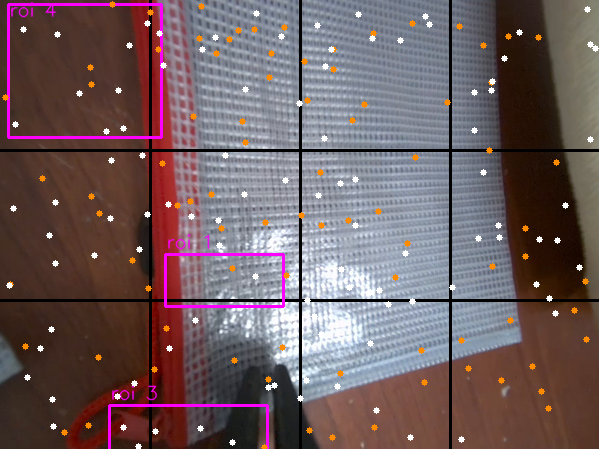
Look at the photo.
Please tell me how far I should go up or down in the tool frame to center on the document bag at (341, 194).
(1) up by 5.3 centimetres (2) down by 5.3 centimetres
(1) up by 5.3 centimetres
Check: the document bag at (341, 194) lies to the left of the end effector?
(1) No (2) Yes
(1) No
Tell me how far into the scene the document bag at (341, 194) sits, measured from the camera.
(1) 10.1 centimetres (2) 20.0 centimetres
(1) 10.1 centimetres
